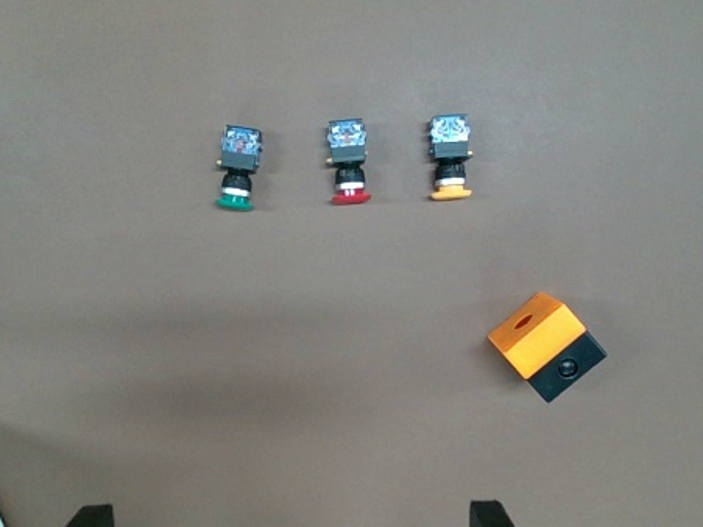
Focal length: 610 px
What depth does the camera see the point at (164,162) at? A rough figure will do. The depth is 62 cm.
What's the z-distance of the point at (275,64) from the camera? A rough figure will do. The depth is 60 cm.
So how far away from us is the point at (685,276) in this picture? A rough figure will do. 62 cm or so.
